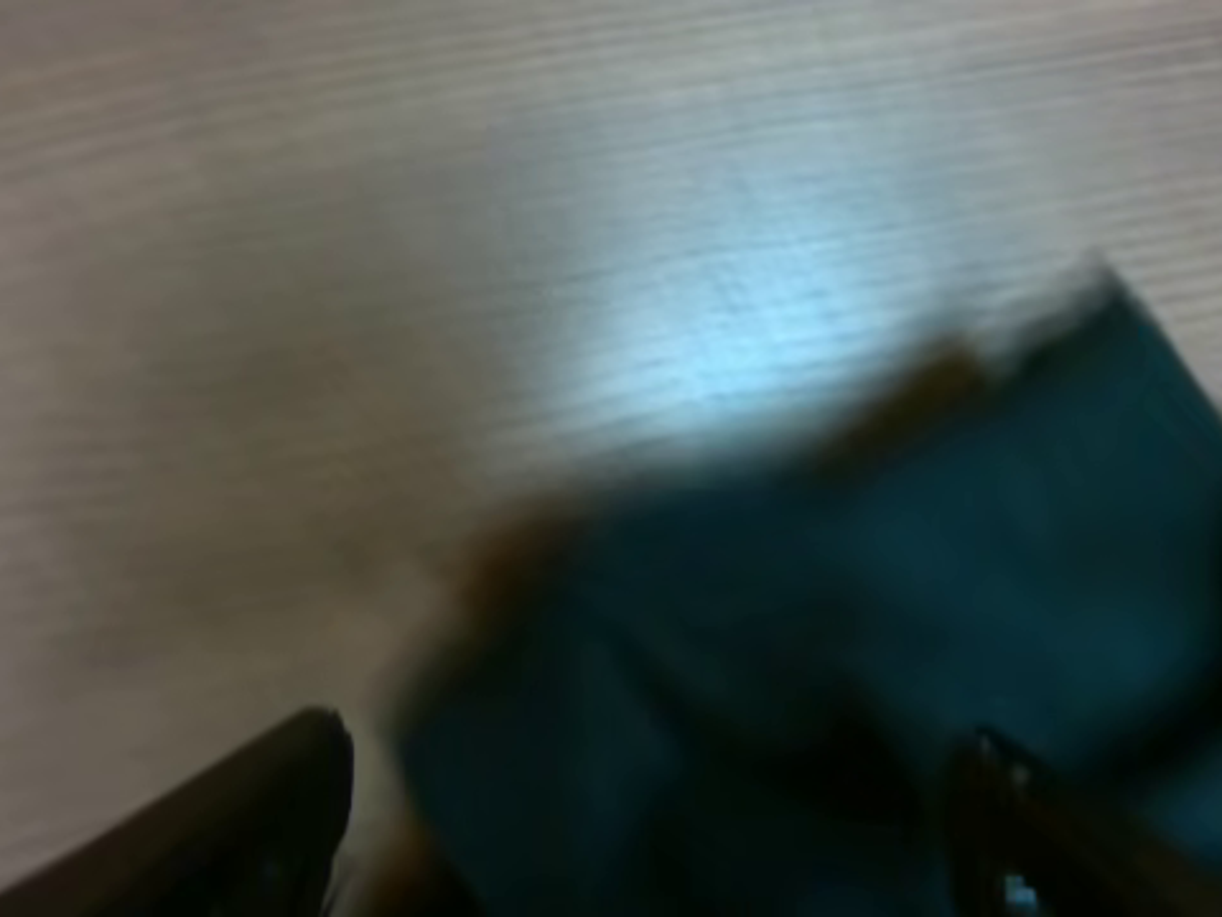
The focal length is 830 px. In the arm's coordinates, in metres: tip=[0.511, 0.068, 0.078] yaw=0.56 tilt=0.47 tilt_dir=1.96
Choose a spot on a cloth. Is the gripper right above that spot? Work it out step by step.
Cloth: pixel (1083, 584)
Spot straight below the gripper: (615, 622)
Offset right in the image ~ 0.104 m
Offset up in the image ~ 0.008 m
Image right, in the arm's axes = (cos(yaw), sin(yaw)) = (cos(0.56), sin(0.56)) = (0.847, 0.531)
Image up, in the arm's axes = (-sin(yaw), cos(yaw)) = (-0.531, 0.847)
Move = offset right * image right + offset up * image up = 0.104 * (0.847, 0.531) + 0.008 * (-0.531, 0.847) = (0.084, 0.062) m
Goal = tip + move = (0.511, 0.068) + (0.084, 0.062) = (0.595, 0.130) m
Distance to move = sqrt(0.084**2 + 0.062**2) = 0.104 m
Lined up (within 0.02 m)? 0.104 >= 0.02, so no
